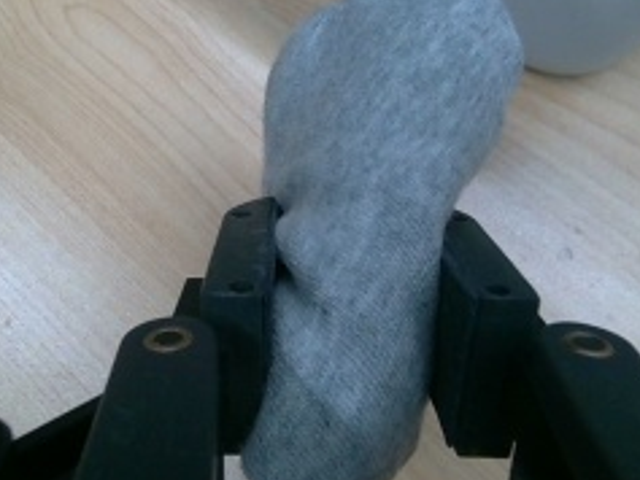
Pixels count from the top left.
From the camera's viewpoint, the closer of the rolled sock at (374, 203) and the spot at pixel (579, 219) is the rolled sock at (374, 203).
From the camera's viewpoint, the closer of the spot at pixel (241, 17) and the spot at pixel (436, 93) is the spot at pixel (436, 93).
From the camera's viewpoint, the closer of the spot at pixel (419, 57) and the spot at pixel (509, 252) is the spot at pixel (419, 57).
